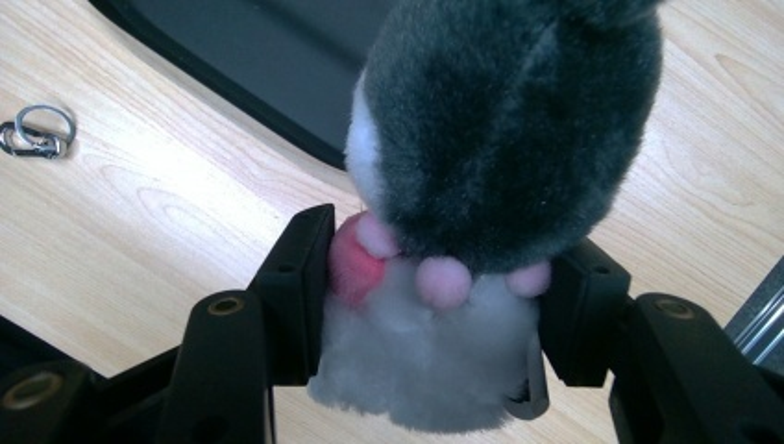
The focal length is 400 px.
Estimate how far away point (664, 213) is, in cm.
27.4
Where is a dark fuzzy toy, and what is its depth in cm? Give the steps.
Position in the image: (513, 82)
Edges: (379, 135), (640, 135)
Size in the image = 640 - 379 = 261 px
True size ≈ 4.4 cm
Distance from the camera = focal length * true size / size in the image = 400 * 4.4 / 261 = 6.7 cm
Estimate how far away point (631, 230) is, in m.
0.276
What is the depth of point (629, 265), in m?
0.279
